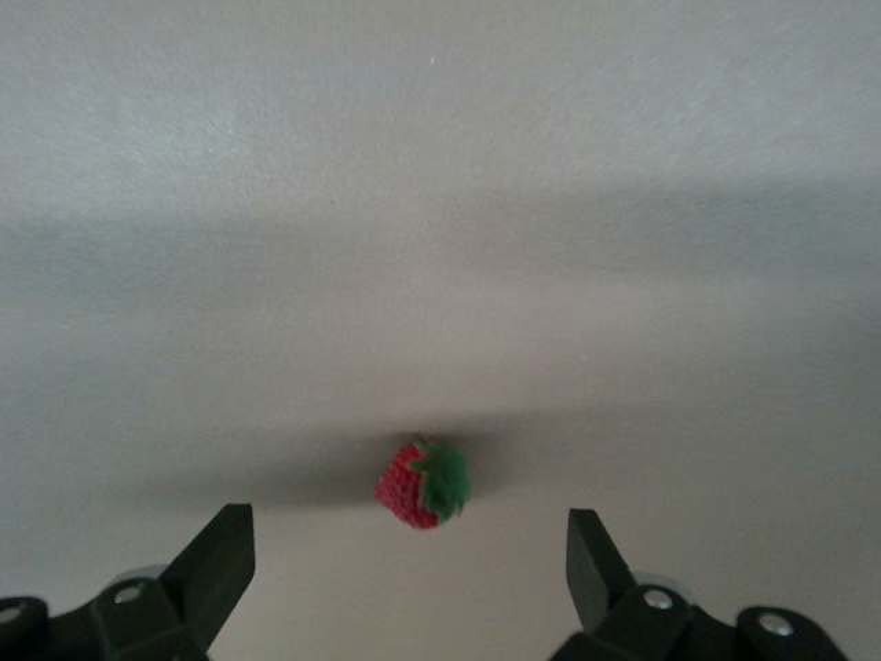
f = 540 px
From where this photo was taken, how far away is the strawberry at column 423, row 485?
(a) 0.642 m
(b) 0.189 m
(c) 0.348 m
(b) 0.189 m
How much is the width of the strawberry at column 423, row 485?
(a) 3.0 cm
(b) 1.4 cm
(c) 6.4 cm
(a) 3.0 cm
